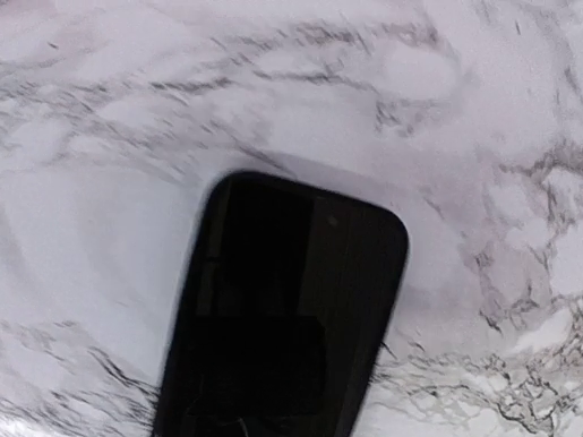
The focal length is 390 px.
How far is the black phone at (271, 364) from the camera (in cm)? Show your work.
Real span: about 7.4 cm
Opposite edges: (172, 337), (364, 391)
Span in the image = sqrt((364 - 172)^2 + (391 - 337)^2) = 199 px
Depth = focal length * real span / span in the image = 390 * 7.4 / 199 = 14.5 cm
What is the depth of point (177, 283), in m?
0.145
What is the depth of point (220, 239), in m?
0.135
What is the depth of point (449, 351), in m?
0.149
